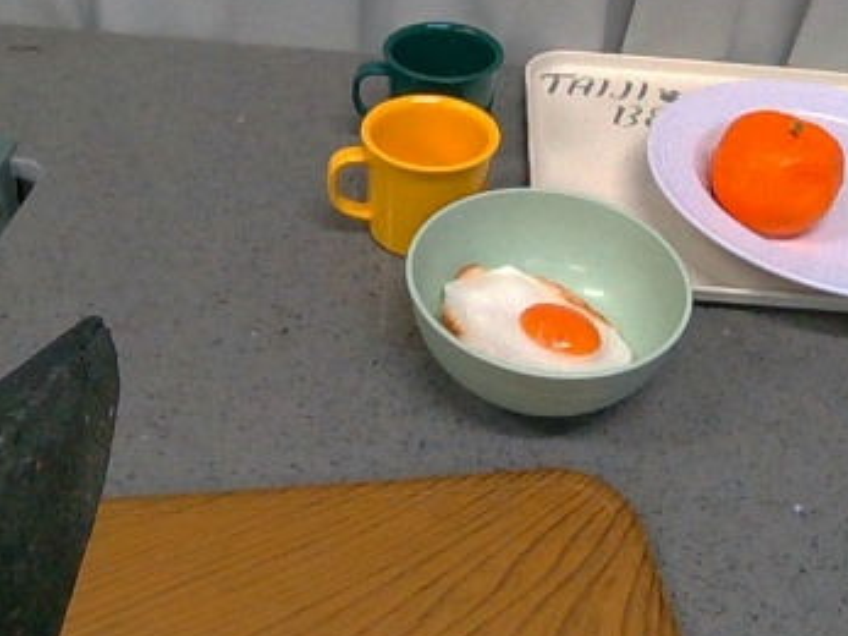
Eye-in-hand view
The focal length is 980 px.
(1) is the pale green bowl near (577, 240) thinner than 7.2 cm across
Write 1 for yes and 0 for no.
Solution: 0
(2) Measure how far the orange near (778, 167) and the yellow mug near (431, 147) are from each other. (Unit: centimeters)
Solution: roughly 19.9 cm
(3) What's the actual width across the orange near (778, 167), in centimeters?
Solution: Close to 7.2 cm.
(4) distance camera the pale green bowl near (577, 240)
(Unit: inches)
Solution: Close to 20.3 in.
